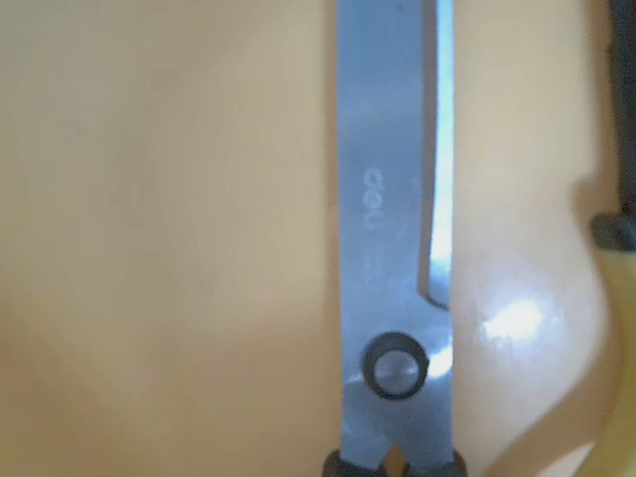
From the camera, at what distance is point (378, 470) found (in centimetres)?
8.0

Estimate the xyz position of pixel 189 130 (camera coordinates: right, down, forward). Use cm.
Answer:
(-2.1, -1.6, 9.2)

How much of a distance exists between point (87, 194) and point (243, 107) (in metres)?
0.031

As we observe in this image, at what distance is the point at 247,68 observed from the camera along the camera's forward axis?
88mm

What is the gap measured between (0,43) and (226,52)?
3.8cm

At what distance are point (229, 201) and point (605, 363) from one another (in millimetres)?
75

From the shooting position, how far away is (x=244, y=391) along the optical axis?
0.310ft

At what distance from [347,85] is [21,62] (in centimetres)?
5.6

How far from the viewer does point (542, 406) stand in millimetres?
84

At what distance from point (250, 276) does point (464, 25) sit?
0.055 m

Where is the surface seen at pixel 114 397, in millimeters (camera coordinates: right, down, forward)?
(-38, 29, 97)

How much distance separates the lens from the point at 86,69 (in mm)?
95

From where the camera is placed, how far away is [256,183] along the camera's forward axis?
0.297 feet

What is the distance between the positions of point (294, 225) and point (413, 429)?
4.1 centimetres

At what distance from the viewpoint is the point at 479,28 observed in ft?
0.266

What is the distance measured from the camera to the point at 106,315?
0.095 m

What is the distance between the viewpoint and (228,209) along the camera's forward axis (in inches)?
3.60

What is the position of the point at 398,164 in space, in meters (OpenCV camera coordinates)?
(0.014, -0.011, 0.080)
